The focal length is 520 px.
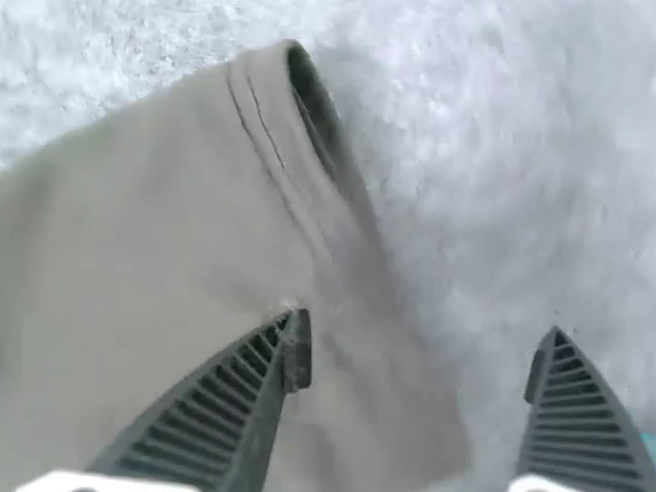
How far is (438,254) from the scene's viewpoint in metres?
0.205

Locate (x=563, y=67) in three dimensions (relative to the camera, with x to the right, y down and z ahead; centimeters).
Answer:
(9.4, -7.2, 20.7)

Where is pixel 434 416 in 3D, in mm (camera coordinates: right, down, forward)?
(41, 66, 203)

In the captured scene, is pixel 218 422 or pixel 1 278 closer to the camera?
pixel 218 422

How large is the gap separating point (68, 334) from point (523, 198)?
0.556ft

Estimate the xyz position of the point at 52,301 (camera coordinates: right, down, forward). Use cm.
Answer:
(-8.3, 1.7, 15.9)

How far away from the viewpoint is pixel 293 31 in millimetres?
202

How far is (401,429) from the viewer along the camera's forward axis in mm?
201

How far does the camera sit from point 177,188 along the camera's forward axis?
156 millimetres

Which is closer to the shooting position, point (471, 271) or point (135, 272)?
point (135, 272)

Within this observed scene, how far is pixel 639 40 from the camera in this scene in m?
0.209

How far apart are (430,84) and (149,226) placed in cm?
12.1

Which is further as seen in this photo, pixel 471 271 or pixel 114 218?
pixel 471 271

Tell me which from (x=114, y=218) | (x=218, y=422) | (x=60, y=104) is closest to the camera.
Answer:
(x=218, y=422)

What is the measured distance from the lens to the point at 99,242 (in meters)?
0.157

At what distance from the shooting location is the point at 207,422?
8.2cm

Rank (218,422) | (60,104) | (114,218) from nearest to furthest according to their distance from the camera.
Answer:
(218,422)
(114,218)
(60,104)

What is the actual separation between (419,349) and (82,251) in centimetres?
12.5

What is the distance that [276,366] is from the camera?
100mm

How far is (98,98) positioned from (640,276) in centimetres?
22.4

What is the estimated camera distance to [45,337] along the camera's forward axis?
15.9cm

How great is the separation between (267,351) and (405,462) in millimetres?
124

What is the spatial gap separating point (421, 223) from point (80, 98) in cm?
13.9
